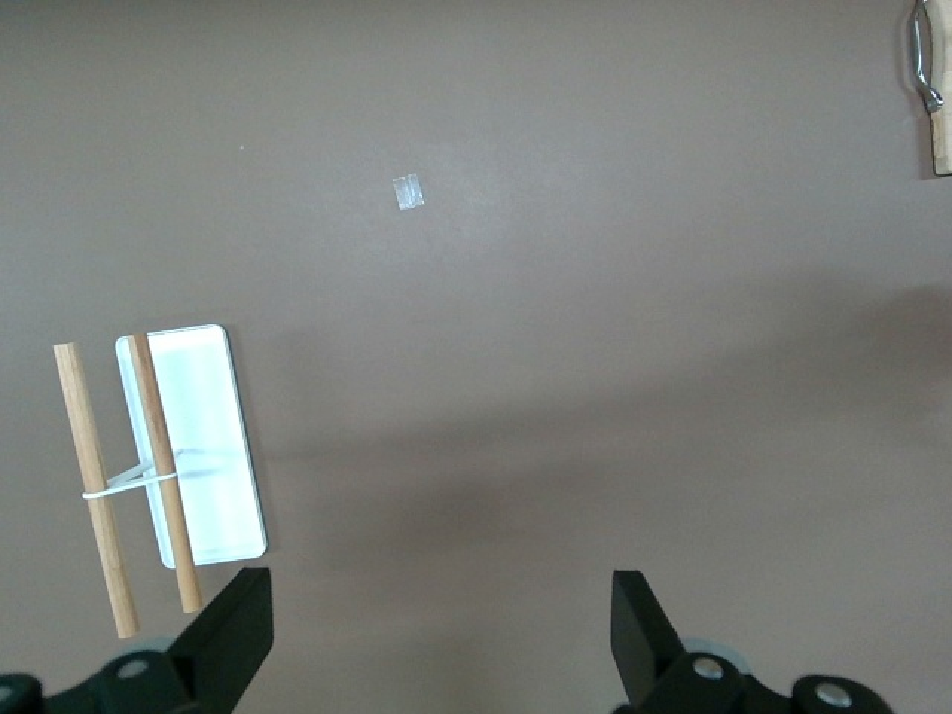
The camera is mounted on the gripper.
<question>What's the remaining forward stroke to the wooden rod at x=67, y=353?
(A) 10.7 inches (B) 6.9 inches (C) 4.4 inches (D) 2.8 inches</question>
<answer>(A)</answer>
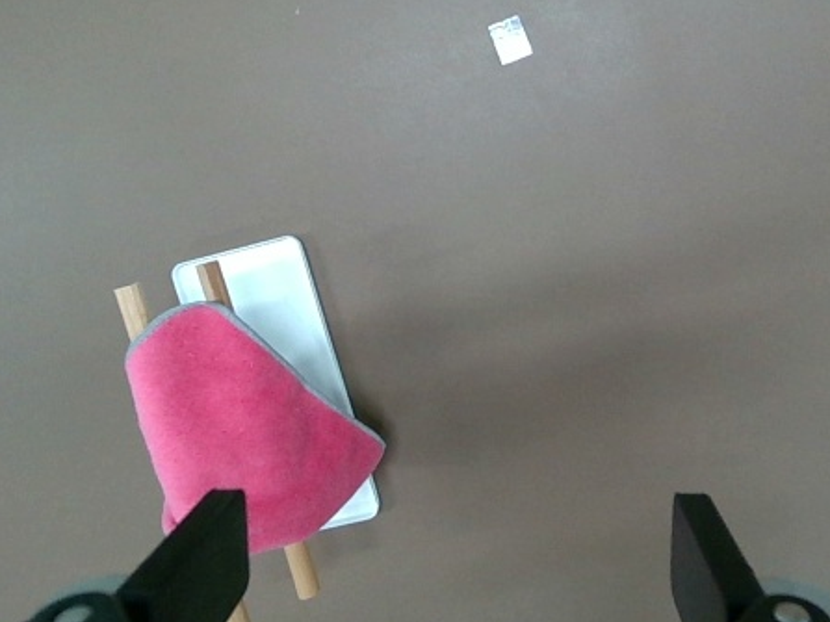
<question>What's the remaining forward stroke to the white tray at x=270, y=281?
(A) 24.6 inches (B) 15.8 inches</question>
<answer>(B)</answer>
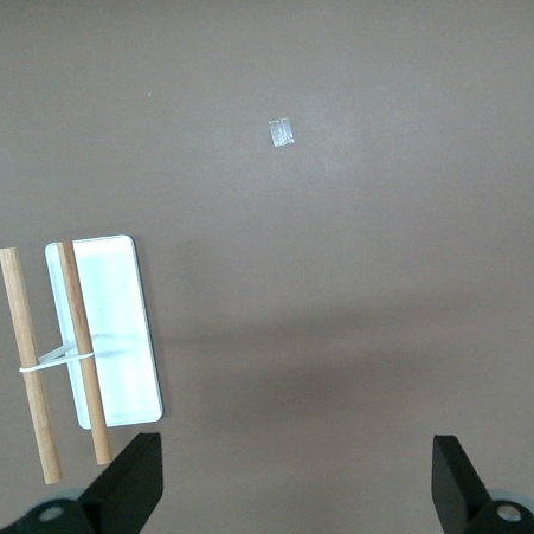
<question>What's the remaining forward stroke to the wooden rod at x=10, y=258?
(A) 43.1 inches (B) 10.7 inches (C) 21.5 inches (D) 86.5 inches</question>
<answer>(B)</answer>
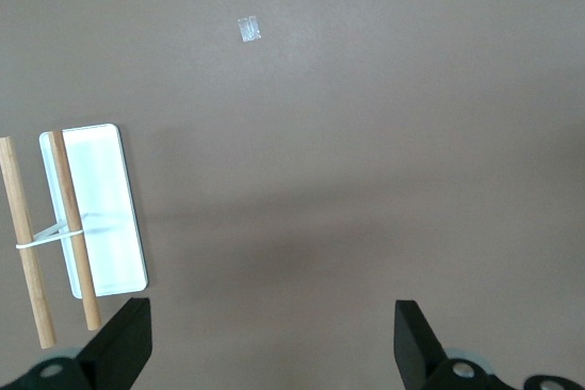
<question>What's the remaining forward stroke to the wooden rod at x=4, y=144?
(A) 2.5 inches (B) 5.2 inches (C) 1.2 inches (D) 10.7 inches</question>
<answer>(D)</answer>
